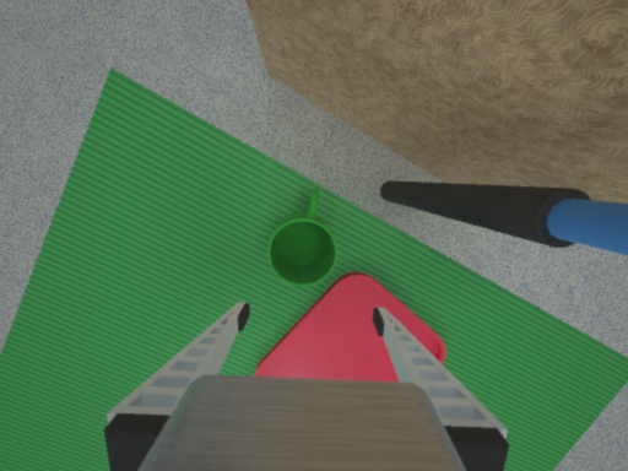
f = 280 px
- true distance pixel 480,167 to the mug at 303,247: 69.7 centimetres
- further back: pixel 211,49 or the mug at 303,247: Pixel 211,49
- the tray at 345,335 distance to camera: 45.5 centimetres
